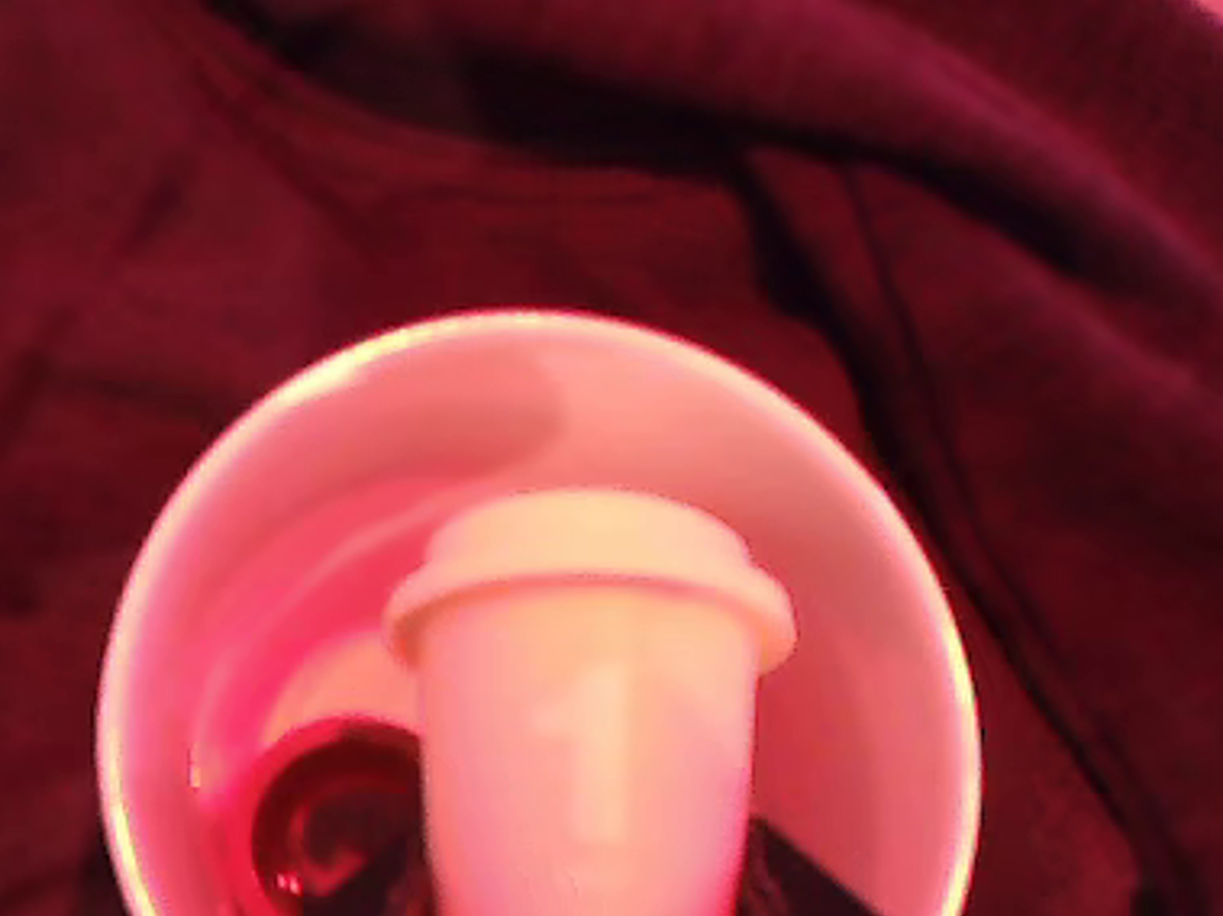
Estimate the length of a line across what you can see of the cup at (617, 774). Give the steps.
True size ~ 2.8 cm
Endpoints: (424, 774), (750, 774)
Size in pixels = 750 - 424 = 326 px
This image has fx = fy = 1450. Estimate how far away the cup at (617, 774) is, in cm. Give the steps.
Distance from the camera = focal length * true size / size in pixels = 1450 * 2.8 / 326 = 12.5 cm
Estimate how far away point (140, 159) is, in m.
0.21
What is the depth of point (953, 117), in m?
0.22
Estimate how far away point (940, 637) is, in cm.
14.2
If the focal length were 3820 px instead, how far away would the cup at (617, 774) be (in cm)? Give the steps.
Distance from the camera = focal length * true size / size in pixels = 3820 * 2.8 / 326 = 32.8 cm
